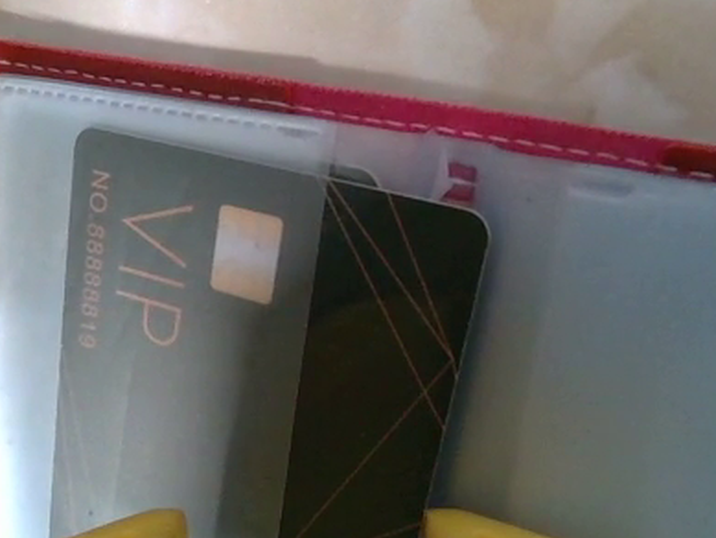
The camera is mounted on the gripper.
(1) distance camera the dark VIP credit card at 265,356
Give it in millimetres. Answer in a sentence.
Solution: From the lens, the dark VIP credit card at 265,356 is about 97 millimeters away.
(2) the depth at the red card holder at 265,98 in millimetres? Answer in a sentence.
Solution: In this image, the depth of the red card holder at 265,98 is roughly 92 millimeters.
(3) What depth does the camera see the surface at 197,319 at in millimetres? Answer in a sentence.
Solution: The z-distance from the camera to the surface at 197,319 is 100 millimeters.
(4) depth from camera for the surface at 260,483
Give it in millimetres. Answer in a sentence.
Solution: From where the picture was taken, the surface at 260,483 is about 101 millimeters away.
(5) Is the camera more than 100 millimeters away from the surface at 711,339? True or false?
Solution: false
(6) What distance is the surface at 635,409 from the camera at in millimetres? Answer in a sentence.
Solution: In camera coordinates, the surface at 635,409 has a depth of 86 millimeters.
